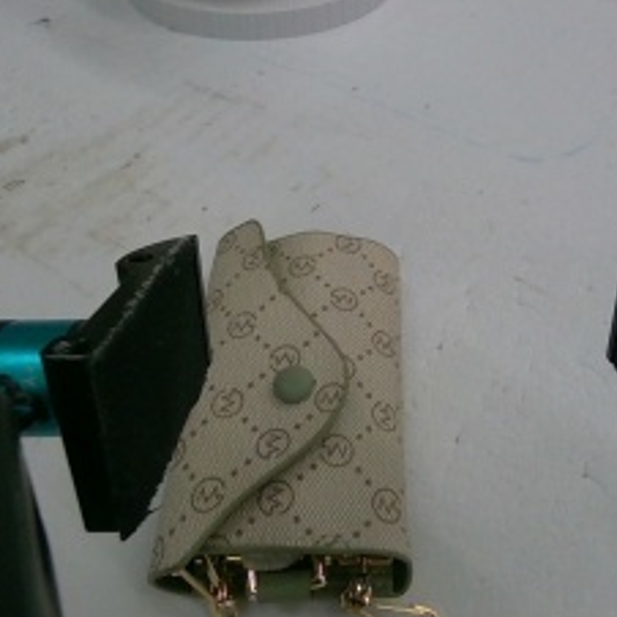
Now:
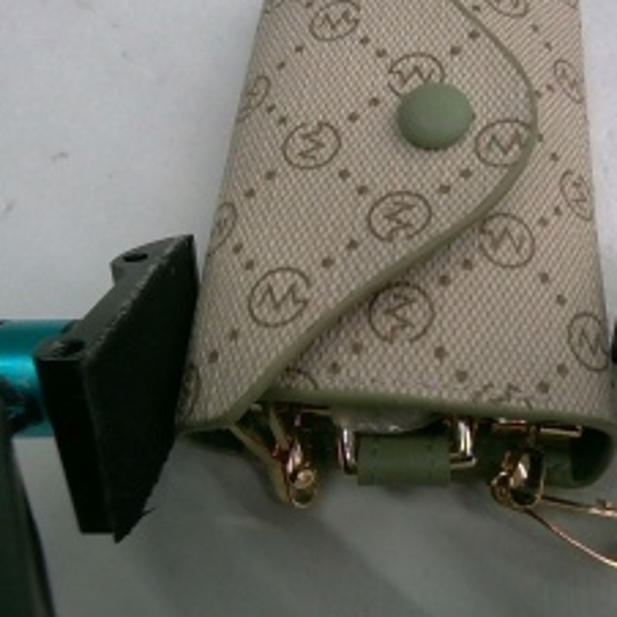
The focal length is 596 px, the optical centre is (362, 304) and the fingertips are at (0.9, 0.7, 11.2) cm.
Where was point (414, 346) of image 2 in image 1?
[283, 517]
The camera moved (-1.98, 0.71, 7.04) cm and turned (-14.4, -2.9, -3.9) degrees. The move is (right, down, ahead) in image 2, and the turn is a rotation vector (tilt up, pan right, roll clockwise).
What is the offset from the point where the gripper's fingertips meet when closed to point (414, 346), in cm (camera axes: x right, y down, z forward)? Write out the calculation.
In image 1: (283, 517)
Lens distortion: small
Without the rotation = (283, 517) rotated by (14.4, 2.9, 3.9) degrees = (309, 354)
Disparity in x = 309 - 414 = -105 px
Pixels from centre = 309 - 362 = -53 px
Depth = (focal length · move right - pixels from centre · move ahead) / disparity = (596 · (-1.98) - (-53) · 7.04) / (-105) = (-1180.08 - (-373.12)) / (-105) = -806.96 / (-105) = 7.7 cm
Right of the camera = (x - centre x) · depth / focal length = (414 - 362) · 7.7 / 596 = 0.7 cm
Down from the camera = (y - centre y) · depth / focal length = (346 - 304) · 7.7 / 596 = 0.5 cm
Offset = (right, down, depth) - fingertips = (0.7, 0.5, 7.7) - (0.9, 0.7, 11.2) = (-0.2, -0.2, -3.5) cm
Would the fingertips close on that exact spot? maybe
